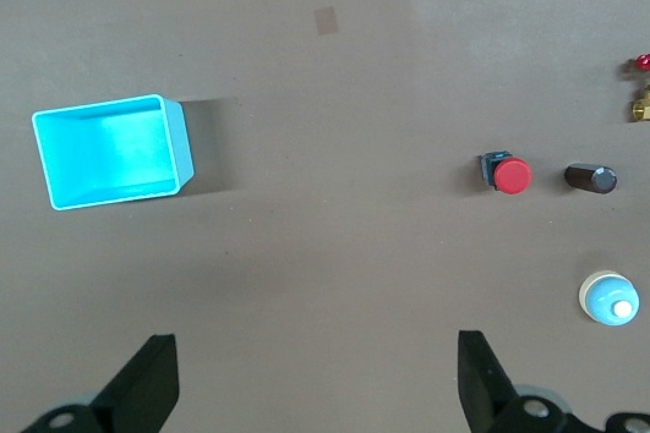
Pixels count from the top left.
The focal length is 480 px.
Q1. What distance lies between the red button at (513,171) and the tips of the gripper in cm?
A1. Around 38.3 cm to the red button at (513,171).

